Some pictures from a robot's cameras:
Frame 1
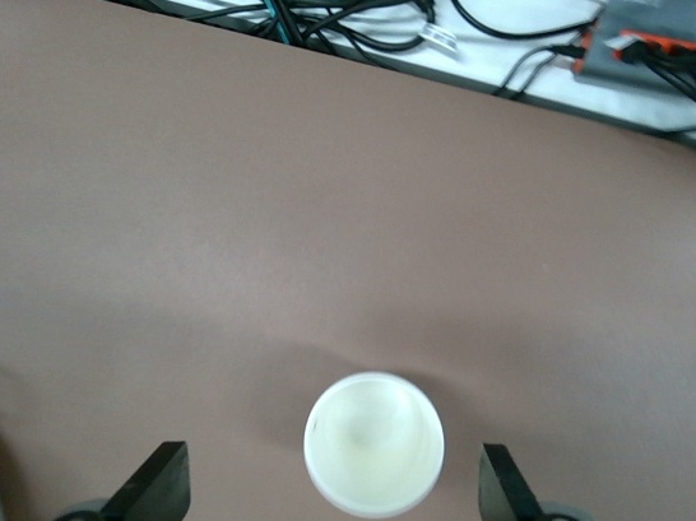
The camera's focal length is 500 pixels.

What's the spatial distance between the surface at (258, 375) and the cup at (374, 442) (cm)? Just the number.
11

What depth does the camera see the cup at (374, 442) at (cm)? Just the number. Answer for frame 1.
28

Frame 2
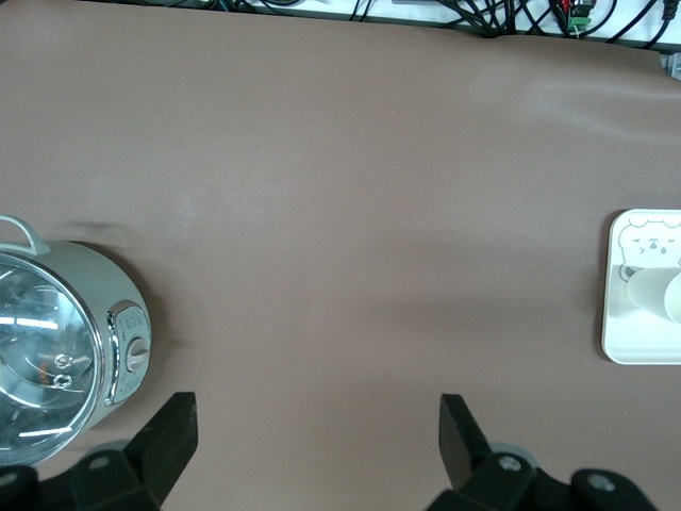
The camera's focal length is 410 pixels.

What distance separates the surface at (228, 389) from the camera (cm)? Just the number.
58

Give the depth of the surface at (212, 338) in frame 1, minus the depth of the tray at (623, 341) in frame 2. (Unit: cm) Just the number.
-22

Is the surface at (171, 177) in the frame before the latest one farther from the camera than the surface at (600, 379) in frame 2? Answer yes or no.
no

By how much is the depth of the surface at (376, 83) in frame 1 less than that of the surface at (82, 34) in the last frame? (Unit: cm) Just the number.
16

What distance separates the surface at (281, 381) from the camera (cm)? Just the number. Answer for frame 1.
36

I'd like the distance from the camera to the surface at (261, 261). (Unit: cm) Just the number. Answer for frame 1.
37

